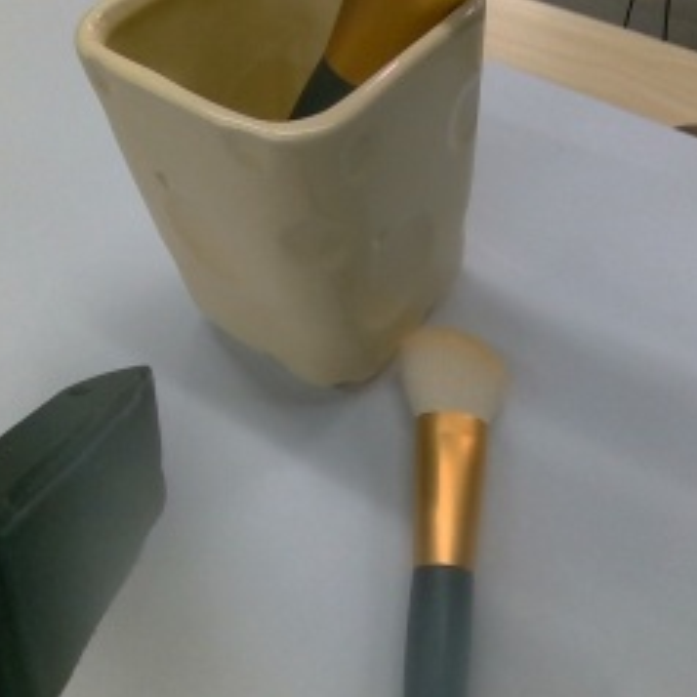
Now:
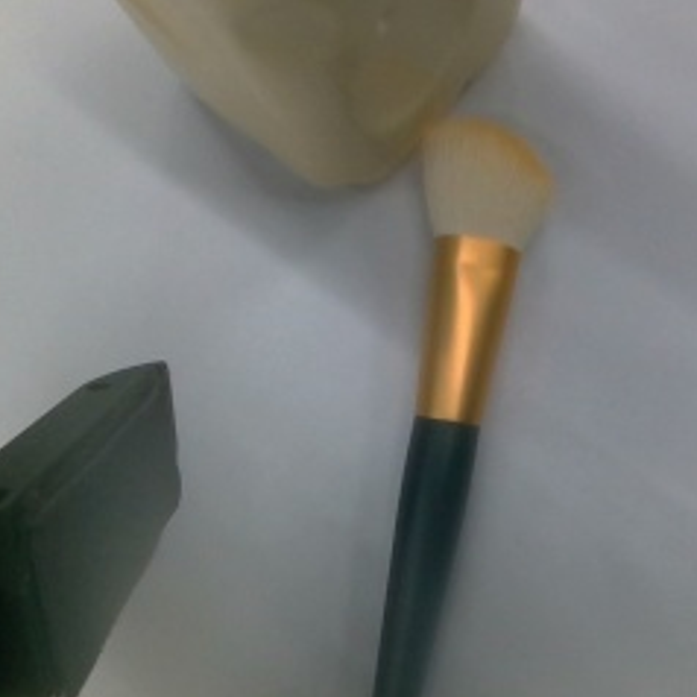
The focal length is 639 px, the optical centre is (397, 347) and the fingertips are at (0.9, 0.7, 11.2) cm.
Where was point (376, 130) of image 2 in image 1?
[368, 328]
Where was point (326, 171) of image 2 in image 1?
[324, 371]
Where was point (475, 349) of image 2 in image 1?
[462, 504]
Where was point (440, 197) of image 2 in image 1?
[418, 384]
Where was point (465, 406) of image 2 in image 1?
[458, 552]
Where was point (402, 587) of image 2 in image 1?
out of view
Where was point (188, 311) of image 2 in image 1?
[196, 500]
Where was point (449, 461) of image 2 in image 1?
[451, 598]
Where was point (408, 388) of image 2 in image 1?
[403, 552]
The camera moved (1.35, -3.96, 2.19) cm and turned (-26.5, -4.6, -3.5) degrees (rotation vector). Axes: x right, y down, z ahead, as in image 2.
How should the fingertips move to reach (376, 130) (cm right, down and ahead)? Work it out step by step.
In image 1: (368, 328)
Lens distortion: small
With the camera's turn undone = (368, 328) rotated by (26.5, 4.6, 3.5) degrees = (431, 4)
Shift in y = 4 - 130 = -126 px
Pixels from centre = 4 - 347 = -343 px
Depth = (focal length * move down - pixels from centre * move ahead) / shift = (639 * (-3.96) - (-343) * 2.19) / (-126) = (-2530.44 - (-751.17)) / (-126) = -1779.27 / (-126) = 14.1 cm
Right of the camera = (x - centre x) * depth / focal length = (376 - 397) * 14.1 / 639 = -0.5 cm
Down from the camera = (y - centre y) * depth / focal length = (130 - 347) * 14.1 / 639 = -4.8 cm
From the fingertips = (right, down, depth) - fingertips = (-0.5, -4.8, 14.1) - (0.9, 0.7, 11.2) = (-1.4, -5.5, 2.9) cm
Between the fingers? no
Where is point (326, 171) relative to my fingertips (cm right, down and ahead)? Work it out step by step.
In image 1: (324, 371)
Lens distortion: small
With the camera's turn undone = (324, 371) rotated by (26.5, 4.6, 3.5) degrees = (380, 55)
Shift in y = 55 - 171 = -116 px
Pixels from centre = 55 - 347 = -292 px
Depth = (focal length * move down - pixels from centre * move ahead) / shift = (639 * (-3.96) - (-292) * 2.19) / (-116) = (-2530.44 - (-639.48)) / (-116) = -1890.96 / (-116) = 16.3 cm
Right of the camera = (x - centre x) * depth / focal length = (326 - 397) * 16.3 / 639 = -1.8 cm
Down from the camera = (y - centre y) * depth / focal length = (171 - 347) * 16.3 / 639 = -4.5 cm
From the fingertips = (right, down, depth) - fingertips = (-1.8, -4.5, 16.3) - (0.9, 0.7, 11.2) = (-2.7, -5.2, 5.1) cm
Between the fingers? no
